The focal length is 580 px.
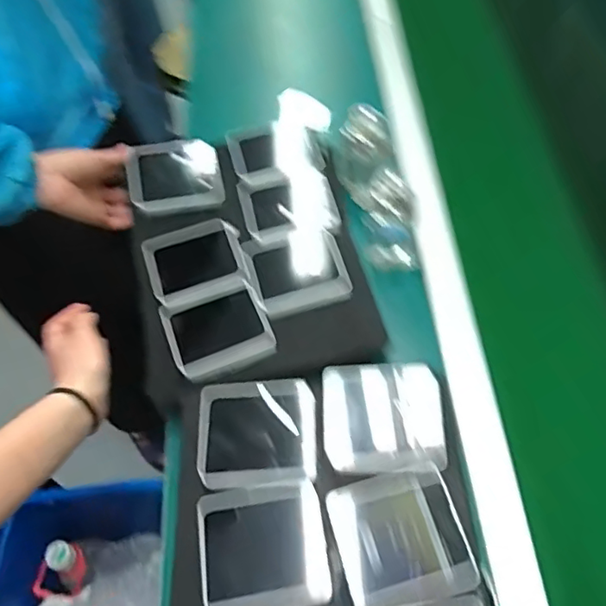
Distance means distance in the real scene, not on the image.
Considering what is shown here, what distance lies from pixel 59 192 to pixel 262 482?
0.41 meters

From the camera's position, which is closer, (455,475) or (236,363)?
(455,475)

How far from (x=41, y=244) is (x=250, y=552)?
2.355 feet

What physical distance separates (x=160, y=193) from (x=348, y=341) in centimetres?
29.7

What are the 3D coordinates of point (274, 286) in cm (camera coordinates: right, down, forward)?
(-3.0, -1.7, 63.5)

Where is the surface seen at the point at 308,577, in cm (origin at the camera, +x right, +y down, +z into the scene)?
(0.4, 21.3, 44.0)

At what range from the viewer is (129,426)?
1222 millimetres

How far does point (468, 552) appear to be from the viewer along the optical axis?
438 mm

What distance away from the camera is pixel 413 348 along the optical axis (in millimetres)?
648

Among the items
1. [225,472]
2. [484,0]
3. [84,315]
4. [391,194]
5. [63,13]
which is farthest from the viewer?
[484,0]

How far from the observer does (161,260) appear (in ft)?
2.25

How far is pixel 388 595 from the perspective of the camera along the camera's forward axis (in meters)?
0.43

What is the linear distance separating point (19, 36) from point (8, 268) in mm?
415

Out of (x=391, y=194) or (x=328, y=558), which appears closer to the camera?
(x=328, y=558)

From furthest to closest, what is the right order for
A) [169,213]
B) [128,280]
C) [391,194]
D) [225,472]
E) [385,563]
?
[128,280] → [169,213] → [391,194] → [225,472] → [385,563]

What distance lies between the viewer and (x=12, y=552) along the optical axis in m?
0.76

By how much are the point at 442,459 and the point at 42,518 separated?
1.848 feet

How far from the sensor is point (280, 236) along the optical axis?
2.199ft

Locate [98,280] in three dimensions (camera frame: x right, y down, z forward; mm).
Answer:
(-371, -38, 1068)

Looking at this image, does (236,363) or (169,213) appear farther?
(169,213)

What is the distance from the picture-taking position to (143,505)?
0.79m

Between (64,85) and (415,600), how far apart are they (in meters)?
0.78

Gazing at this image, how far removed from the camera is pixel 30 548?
76.5cm
